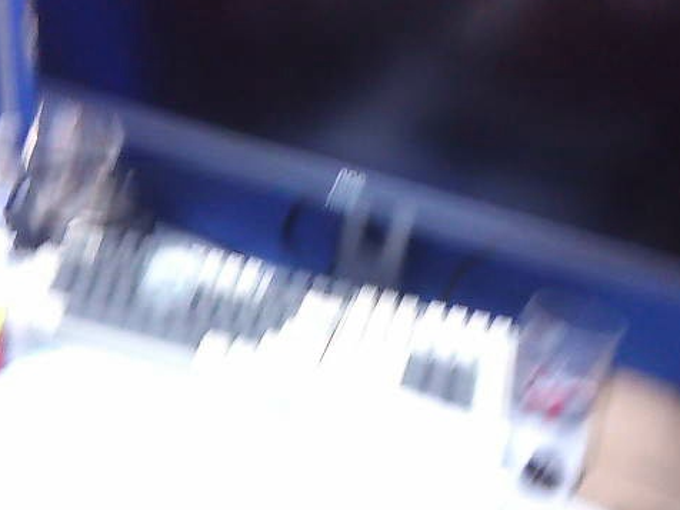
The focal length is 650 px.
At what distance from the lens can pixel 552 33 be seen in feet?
1.336

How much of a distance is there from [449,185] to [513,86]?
8.0 cm

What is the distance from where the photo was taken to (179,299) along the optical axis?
22.37 inches

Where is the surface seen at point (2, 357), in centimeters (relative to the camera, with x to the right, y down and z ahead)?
(-24.2, 7.4, 46.7)

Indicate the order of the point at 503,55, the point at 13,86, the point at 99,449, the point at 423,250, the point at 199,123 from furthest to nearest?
1. the point at 13,86
2. the point at 423,250
3. the point at 199,123
4. the point at 503,55
5. the point at 99,449

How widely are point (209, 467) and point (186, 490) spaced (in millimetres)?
24

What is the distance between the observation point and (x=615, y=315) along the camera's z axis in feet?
1.909

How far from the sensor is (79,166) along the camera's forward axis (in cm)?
67.8

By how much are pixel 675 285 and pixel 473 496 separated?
196 mm

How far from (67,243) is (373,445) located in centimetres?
37.2

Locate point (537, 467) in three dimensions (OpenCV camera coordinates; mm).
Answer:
(148, 159, 480)

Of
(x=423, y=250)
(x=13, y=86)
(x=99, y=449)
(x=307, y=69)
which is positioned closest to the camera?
(x=99, y=449)

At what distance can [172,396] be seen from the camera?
0.509 meters

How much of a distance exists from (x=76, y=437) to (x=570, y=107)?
0.361m

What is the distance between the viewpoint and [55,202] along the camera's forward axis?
68.0cm

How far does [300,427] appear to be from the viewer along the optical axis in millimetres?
478

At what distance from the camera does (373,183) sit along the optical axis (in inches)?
19.44

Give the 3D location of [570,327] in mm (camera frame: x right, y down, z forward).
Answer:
(195, 62, 547)

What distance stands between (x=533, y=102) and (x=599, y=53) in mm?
47

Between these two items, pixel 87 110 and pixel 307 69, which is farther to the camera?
pixel 87 110

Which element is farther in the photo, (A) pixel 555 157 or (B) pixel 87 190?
(B) pixel 87 190

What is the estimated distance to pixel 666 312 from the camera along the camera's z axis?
565mm

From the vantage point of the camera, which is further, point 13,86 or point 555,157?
point 13,86
